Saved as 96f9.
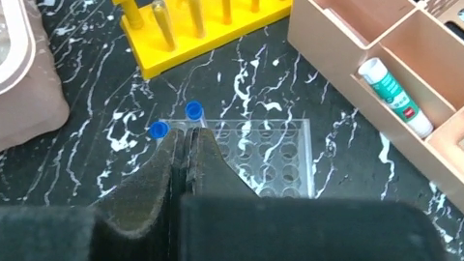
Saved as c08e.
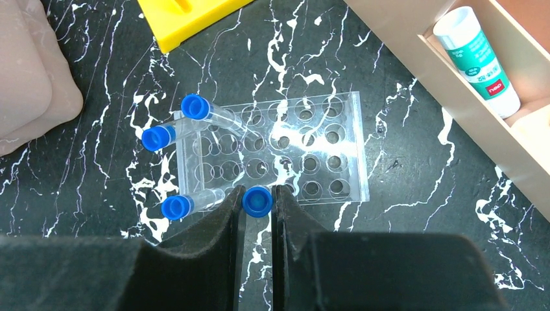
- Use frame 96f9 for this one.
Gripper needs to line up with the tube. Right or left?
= right
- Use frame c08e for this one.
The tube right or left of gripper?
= left
